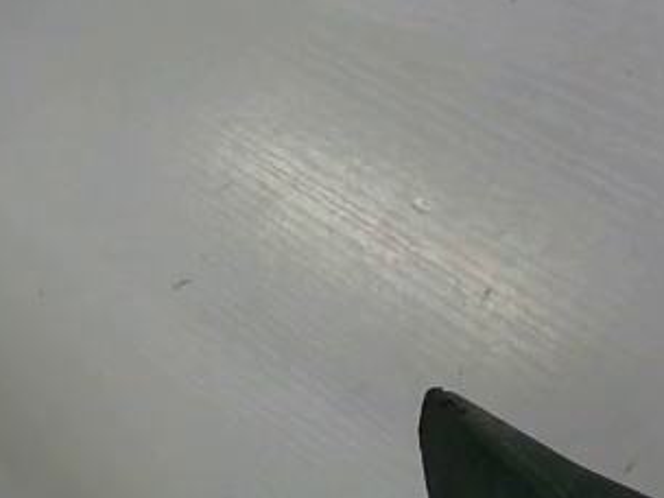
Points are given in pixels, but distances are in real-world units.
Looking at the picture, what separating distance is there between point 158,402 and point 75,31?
0.486 feet

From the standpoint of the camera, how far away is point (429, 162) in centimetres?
26.8

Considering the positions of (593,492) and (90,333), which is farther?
(90,333)

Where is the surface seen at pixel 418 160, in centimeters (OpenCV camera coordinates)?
(2.5, -2.7, 26.9)

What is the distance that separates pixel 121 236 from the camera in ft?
0.977

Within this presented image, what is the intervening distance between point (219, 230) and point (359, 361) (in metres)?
0.065

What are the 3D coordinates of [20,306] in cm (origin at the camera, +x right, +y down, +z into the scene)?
(-11.5, 2.1, 30.5)

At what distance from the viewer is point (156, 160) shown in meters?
0.299

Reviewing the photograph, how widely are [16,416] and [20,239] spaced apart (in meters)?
0.066

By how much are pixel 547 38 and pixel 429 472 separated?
16.1 cm

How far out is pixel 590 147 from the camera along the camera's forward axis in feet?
0.835

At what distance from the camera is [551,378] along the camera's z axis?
24.4 centimetres

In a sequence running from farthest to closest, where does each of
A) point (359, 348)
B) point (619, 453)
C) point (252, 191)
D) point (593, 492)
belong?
point (252, 191) > point (359, 348) > point (619, 453) > point (593, 492)

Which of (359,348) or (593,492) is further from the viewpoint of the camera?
(359,348)

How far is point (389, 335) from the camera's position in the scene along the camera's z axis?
260mm

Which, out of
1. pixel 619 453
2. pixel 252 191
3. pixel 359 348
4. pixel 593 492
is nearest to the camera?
pixel 593 492

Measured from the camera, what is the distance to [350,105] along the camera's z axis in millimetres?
280

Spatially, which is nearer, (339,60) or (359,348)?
(359,348)

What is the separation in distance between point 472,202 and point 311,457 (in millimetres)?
90

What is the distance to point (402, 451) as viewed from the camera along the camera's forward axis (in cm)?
25.1

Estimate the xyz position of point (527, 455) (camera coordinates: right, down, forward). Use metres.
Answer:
(0.025, 0.027, 0.114)

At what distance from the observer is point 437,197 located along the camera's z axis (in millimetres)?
265

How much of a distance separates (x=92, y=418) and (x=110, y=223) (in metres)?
0.069
